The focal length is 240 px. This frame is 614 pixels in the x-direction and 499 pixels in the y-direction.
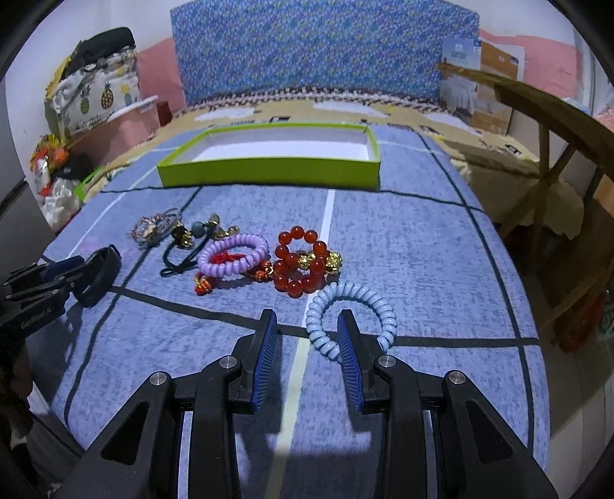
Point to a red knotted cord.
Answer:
(203,284)

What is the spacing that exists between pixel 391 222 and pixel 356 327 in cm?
13.0

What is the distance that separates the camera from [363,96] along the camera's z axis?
1.08m

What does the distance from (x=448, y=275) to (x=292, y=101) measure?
1.16 m

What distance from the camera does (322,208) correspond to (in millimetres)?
217

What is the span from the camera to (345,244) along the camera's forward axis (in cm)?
18.4

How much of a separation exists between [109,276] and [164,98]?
170.5 cm

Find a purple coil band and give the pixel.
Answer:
(234, 255)

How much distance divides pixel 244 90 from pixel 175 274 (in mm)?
1502

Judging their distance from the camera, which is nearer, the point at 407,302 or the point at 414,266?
the point at 407,302

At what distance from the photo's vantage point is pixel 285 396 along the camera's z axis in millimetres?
106

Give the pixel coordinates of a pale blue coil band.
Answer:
[315, 318]

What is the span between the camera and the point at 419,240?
183mm

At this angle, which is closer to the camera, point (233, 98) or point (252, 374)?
point (252, 374)

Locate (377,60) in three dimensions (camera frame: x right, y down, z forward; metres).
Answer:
(0.428, -1.167, 0.981)

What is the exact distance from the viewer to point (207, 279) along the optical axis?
0.516 ft

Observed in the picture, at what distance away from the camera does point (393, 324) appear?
4.97 inches

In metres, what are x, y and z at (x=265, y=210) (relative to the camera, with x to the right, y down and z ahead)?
(-0.038, -0.044, 0.217)

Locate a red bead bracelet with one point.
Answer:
[301,263]

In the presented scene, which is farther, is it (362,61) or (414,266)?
(362,61)

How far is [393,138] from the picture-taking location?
0.36 meters
